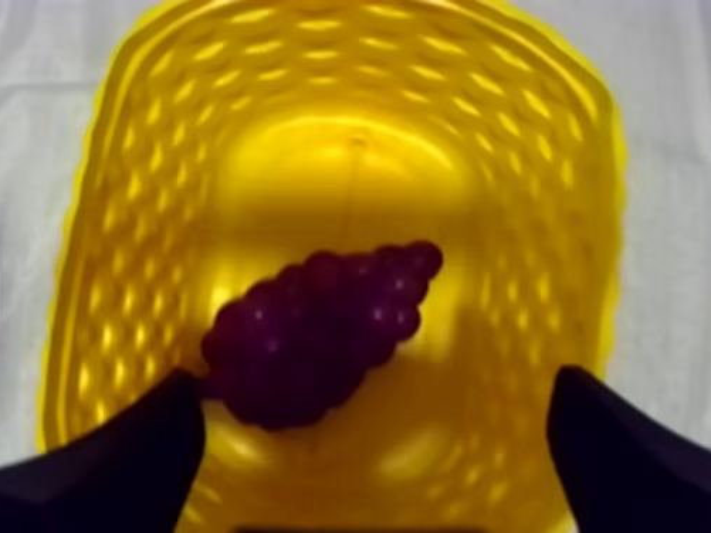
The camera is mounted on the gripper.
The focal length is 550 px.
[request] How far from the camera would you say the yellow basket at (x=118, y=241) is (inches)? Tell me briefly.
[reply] Looks like 7.4 inches.
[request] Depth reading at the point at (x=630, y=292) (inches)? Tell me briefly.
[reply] Estimated at 10.7 inches.
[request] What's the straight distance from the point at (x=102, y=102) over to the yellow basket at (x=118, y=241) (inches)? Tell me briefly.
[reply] Just about 2.0 inches.
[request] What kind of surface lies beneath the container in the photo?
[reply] The container rests on a white, fabric-like surface.
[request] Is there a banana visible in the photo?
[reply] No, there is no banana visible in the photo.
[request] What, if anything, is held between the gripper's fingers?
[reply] Nothing is held between the gripper's fingers, which are spread apart.
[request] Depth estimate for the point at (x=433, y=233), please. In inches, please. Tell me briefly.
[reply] I'd estimate 10.3 inches.
